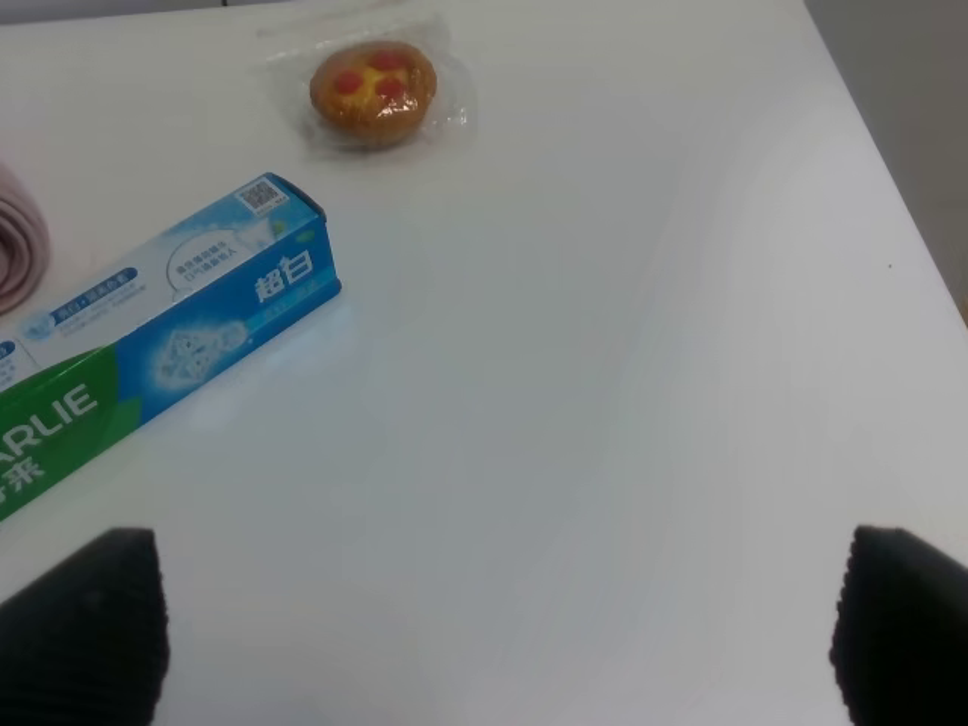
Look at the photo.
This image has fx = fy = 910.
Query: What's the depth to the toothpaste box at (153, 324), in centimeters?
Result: ~40.0 centimeters
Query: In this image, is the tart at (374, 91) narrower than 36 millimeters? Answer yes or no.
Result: no
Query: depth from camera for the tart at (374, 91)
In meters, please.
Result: ~0.518 meters
